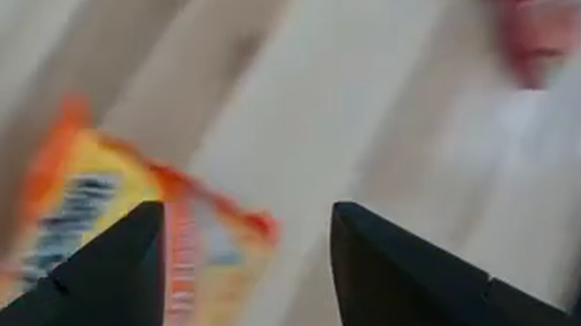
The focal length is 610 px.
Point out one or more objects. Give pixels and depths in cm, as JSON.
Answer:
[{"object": "orange packet", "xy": [94, 214], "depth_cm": 19.8}]

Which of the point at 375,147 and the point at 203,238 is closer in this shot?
the point at 203,238

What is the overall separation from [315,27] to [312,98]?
0.118 ft

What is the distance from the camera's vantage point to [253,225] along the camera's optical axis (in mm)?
256

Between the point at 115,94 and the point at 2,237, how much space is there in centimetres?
7.1

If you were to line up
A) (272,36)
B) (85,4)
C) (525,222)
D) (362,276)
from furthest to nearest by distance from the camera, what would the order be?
1. (525,222)
2. (272,36)
3. (85,4)
4. (362,276)

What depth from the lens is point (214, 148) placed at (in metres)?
0.274

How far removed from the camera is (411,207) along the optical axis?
366mm

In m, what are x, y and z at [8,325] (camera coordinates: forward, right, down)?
(0.061, -0.029, 0.017)

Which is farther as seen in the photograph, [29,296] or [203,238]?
[203,238]

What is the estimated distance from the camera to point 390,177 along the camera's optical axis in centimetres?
35.3

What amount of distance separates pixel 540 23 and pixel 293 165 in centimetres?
18.3

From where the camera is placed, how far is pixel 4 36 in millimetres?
209

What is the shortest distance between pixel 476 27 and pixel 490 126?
0.064m

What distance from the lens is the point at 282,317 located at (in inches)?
12.07

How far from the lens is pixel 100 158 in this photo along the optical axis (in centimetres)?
20.1

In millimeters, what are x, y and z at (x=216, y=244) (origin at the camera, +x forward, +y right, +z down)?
(237, -29, 32)

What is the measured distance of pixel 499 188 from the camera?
0.422 meters
